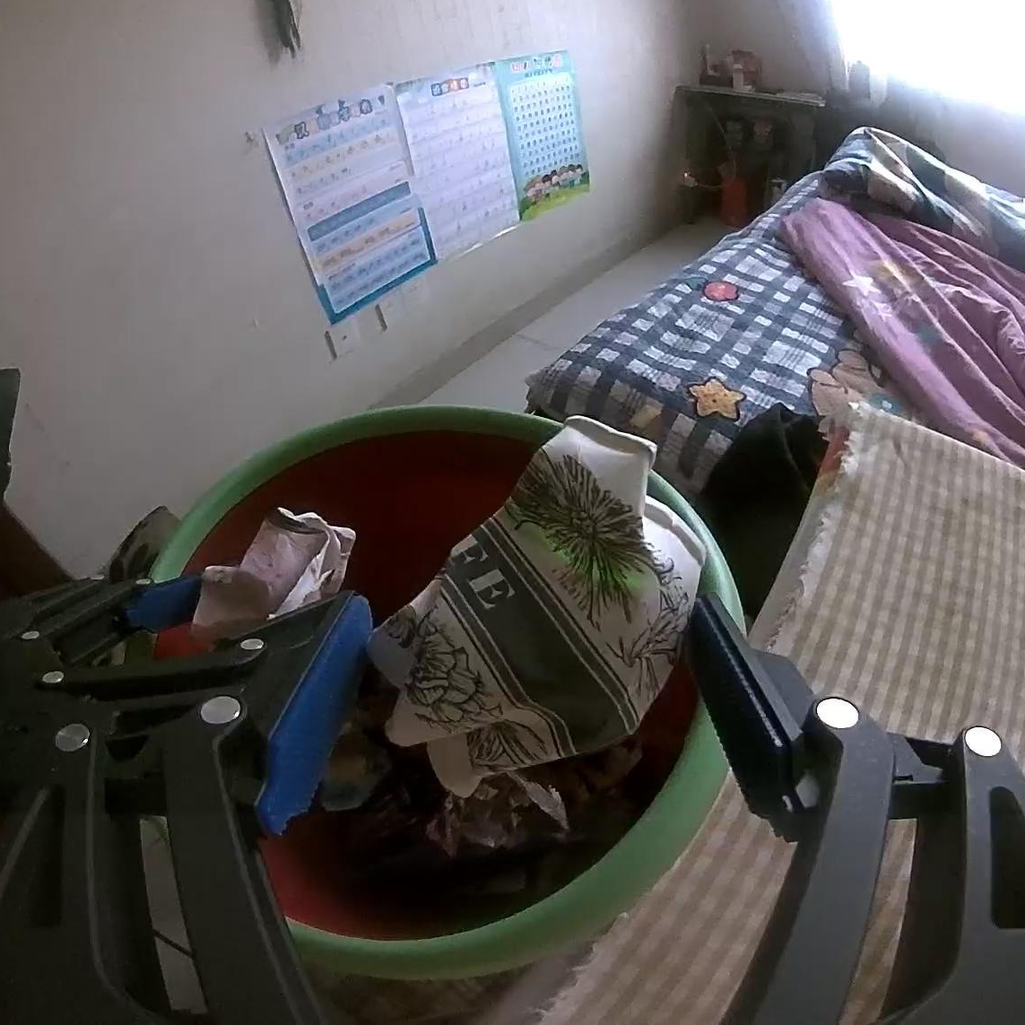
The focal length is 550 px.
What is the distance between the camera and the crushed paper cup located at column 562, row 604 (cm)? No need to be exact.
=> 11
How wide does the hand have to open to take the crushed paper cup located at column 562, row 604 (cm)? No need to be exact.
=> 5
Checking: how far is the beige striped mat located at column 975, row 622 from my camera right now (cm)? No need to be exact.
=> 19
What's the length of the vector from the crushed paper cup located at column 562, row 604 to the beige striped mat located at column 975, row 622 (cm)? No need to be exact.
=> 23
